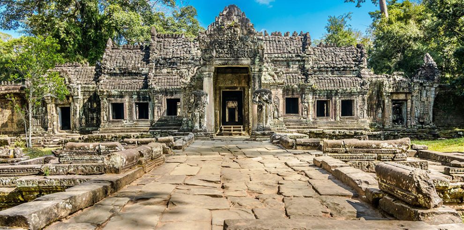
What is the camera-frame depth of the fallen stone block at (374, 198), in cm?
349.8
